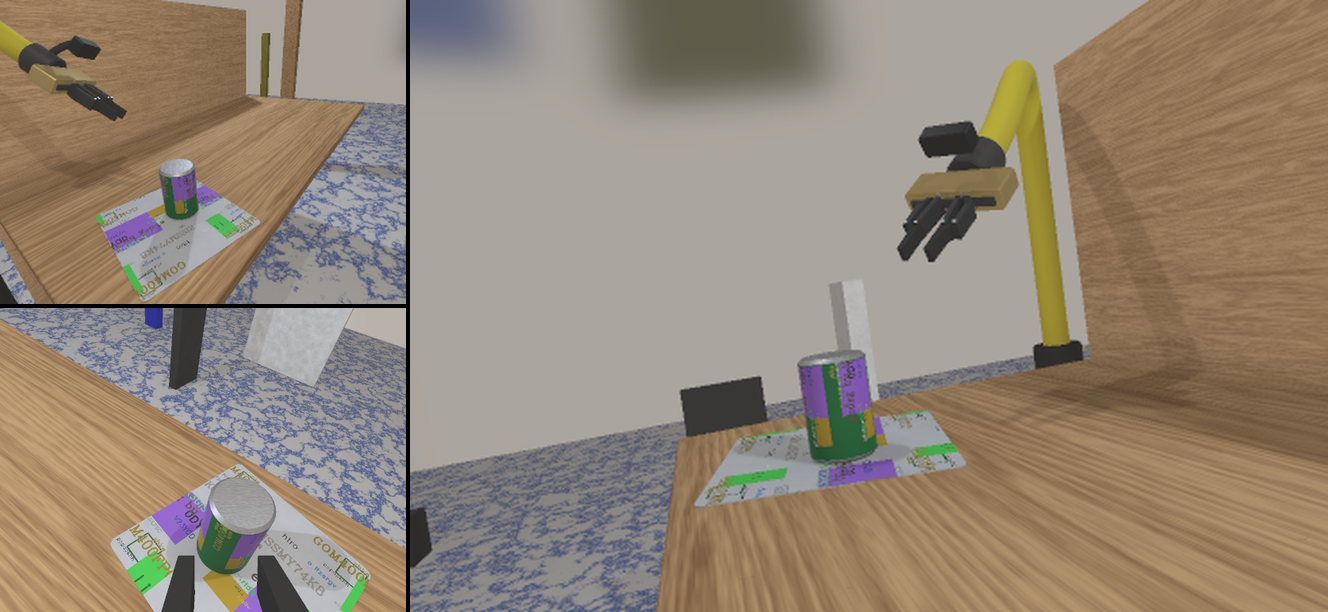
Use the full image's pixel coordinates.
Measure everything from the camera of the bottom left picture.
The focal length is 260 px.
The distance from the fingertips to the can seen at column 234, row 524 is 0.14 m.
